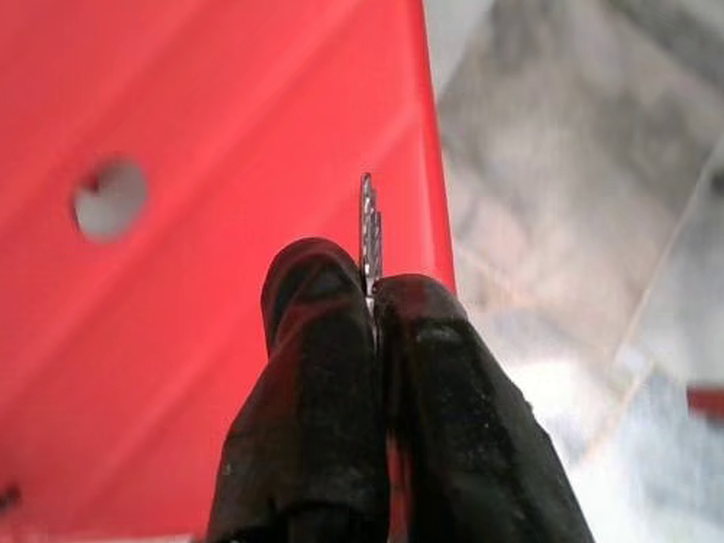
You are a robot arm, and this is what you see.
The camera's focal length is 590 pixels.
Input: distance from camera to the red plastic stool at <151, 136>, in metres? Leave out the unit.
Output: 0.224
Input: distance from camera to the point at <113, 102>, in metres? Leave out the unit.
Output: 0.224
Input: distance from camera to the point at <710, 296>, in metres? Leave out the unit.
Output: 0.687
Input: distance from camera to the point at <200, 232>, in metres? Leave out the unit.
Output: 0.221
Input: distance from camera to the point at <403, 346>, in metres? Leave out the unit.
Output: 0.069
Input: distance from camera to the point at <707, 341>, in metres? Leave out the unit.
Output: 0.682
